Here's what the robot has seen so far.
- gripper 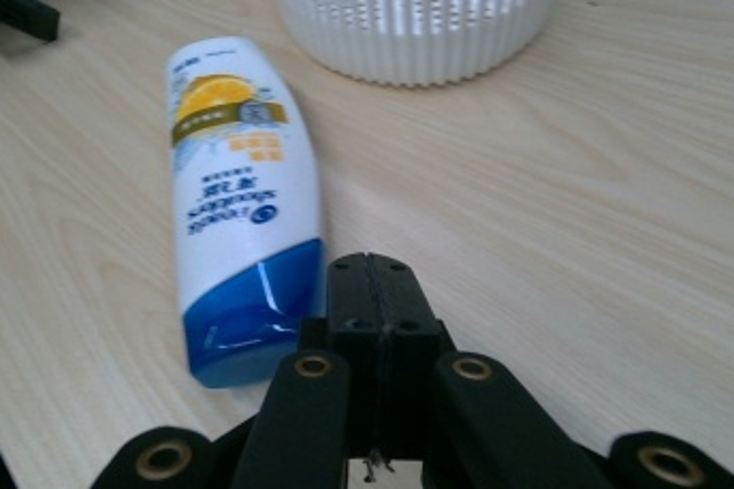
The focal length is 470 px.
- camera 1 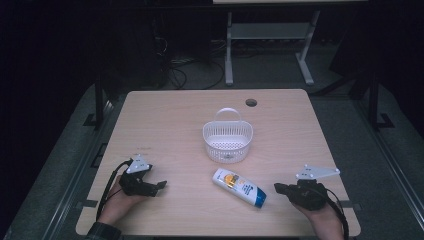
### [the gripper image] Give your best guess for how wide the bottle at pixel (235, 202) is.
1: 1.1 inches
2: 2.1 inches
2

